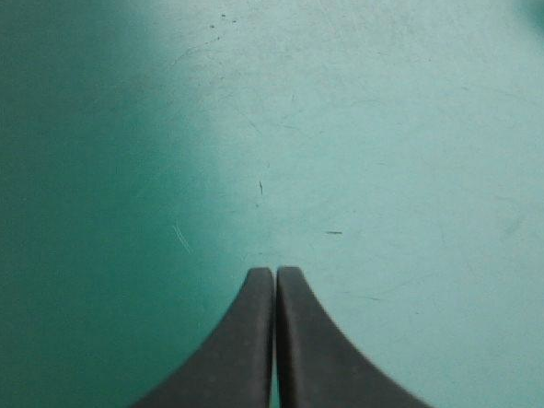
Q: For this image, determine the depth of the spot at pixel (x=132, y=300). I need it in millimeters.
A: 237 mm
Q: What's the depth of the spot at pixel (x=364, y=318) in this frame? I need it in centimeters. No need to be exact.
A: 23 cm
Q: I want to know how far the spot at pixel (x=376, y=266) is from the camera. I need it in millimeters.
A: 238 mm
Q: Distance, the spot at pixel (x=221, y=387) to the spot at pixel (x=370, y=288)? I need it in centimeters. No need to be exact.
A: 18 cm
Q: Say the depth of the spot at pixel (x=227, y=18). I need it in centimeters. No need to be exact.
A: 32 cm
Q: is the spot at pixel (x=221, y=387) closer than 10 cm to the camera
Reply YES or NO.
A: YES
